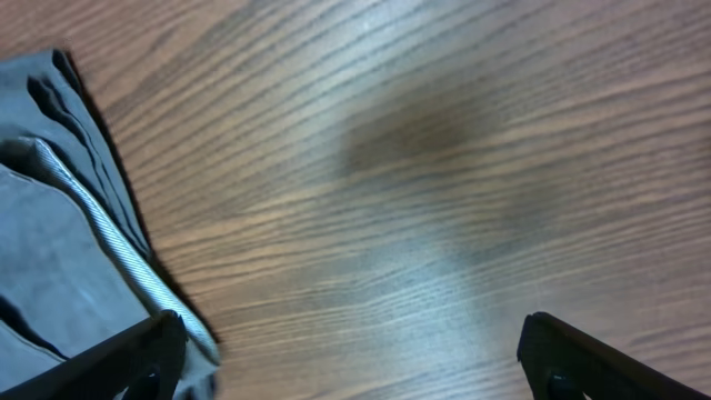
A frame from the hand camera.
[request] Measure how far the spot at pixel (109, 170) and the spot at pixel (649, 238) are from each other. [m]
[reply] roughly 0.354 m
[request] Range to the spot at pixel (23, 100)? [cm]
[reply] The camera is 24.2 cm from the spot at pixel (23, 100).
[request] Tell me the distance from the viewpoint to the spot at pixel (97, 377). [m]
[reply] 0.064 m, roughly.
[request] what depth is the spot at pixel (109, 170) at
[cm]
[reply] Around 25.2 cm.
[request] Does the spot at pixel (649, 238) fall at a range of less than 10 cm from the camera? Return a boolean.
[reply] False
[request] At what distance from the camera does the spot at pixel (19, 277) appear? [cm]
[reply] About 30.0 cm.
